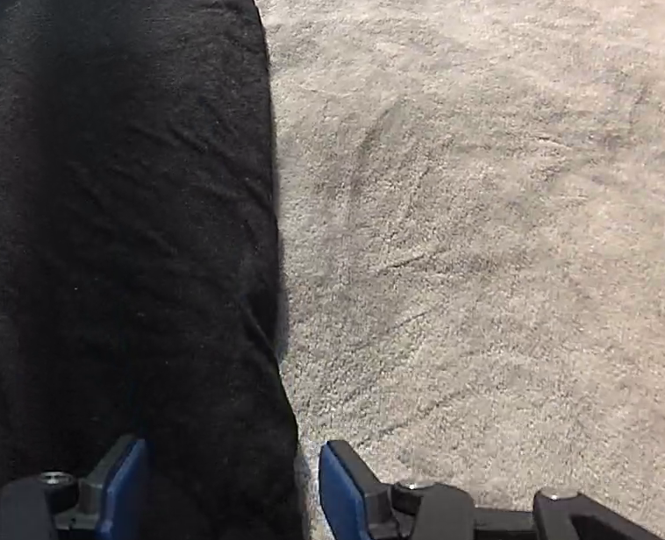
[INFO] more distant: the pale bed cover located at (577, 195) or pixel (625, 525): the pale bed cover located at (577, 195)
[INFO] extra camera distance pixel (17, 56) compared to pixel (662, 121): 3.2 in
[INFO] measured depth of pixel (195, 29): 11.3 in
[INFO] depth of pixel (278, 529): 6.6 in
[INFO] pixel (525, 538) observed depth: 3.4 in
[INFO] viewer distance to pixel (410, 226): 8.5 in
